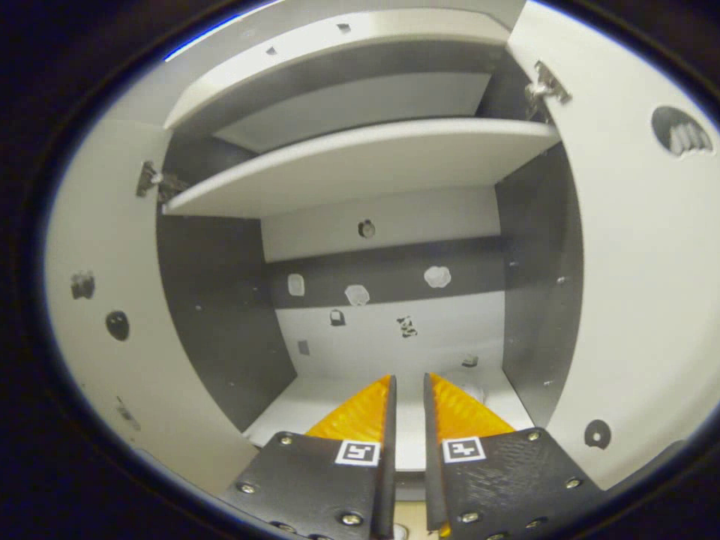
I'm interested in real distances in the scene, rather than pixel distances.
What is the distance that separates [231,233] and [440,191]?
0.411 metres

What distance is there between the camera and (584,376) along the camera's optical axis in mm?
125

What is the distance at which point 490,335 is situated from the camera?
42.5 cm

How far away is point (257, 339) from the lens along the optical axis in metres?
0.450

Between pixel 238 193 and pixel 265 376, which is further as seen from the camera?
pixel 265 376

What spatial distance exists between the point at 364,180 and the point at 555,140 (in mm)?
244

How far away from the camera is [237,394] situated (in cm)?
34.0

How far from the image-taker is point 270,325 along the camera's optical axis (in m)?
0.505

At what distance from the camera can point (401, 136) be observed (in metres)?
0.168

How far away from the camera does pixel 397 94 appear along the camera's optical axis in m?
0.291

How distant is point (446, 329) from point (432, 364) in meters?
0.096

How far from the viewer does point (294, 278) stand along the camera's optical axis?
0.511 meters

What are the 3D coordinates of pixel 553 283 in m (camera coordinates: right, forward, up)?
(0.213, 0.205, -0.017)

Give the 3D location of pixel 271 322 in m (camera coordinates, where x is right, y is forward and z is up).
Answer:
(-0.204, 0.508, -0.131)

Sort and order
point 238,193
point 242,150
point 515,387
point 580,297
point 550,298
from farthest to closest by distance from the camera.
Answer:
point 242,150 > point 515,387 > point 238,193 > point 550,298 > point 580,297

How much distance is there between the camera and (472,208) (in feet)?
1.324

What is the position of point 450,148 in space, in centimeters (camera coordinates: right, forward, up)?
(8.1, 19.5, 13.5)

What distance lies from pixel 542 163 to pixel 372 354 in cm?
49.1

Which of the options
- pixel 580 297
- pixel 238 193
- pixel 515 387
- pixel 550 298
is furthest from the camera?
pixel 515 387

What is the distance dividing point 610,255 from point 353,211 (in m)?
0.424

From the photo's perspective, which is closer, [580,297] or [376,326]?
[580,297]

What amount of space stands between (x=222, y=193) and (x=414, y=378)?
52.0cm
